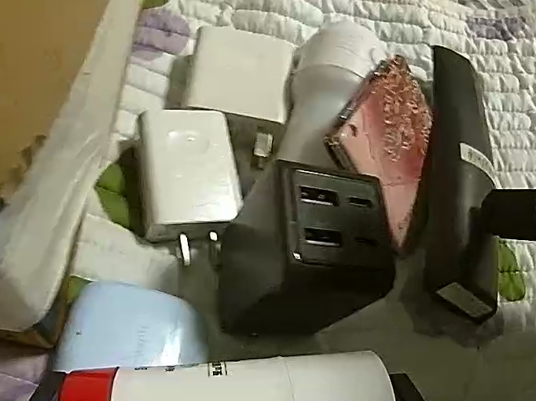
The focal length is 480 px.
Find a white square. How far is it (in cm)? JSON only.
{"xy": [238, 71], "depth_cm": 21.6}
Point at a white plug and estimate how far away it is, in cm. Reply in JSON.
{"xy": [187, 176], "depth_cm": 19.2}
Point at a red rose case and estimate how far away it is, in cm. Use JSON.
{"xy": [391, 149], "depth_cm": 19.0}
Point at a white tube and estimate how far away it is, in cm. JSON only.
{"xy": [324, 78], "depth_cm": 20.2}
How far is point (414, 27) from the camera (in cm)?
25.7
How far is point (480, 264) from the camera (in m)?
0.155
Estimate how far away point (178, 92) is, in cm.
22.5
